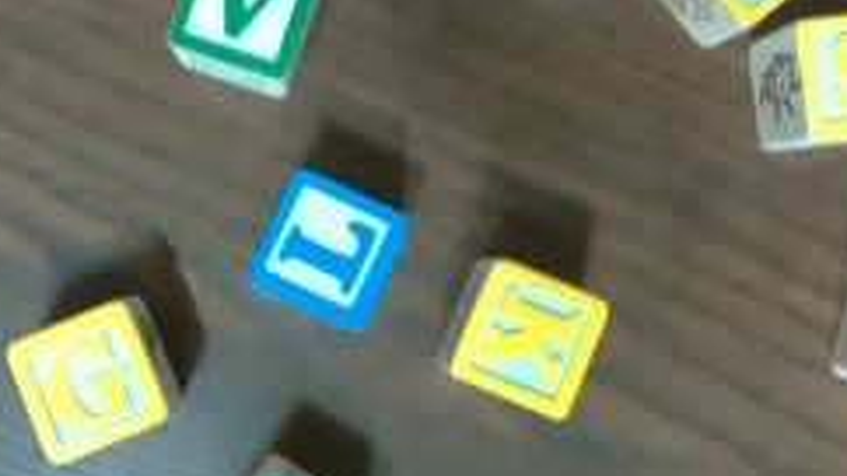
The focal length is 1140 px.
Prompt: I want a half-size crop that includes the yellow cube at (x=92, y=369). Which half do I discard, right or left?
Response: right

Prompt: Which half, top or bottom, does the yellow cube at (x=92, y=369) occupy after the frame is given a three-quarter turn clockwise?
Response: bottom

